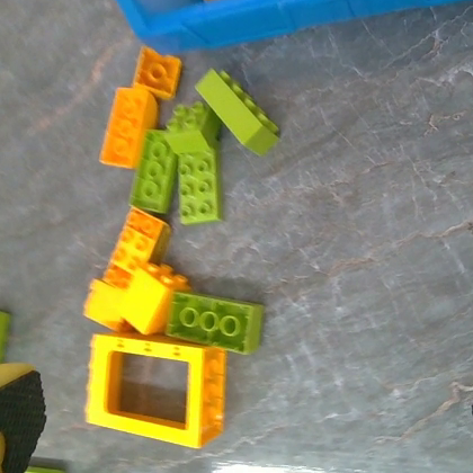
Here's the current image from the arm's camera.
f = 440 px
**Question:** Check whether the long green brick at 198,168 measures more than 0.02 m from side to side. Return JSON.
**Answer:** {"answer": true}

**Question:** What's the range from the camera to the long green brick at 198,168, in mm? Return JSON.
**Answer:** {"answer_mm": 332}

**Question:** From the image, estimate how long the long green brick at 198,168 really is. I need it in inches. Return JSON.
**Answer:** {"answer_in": 2.1}

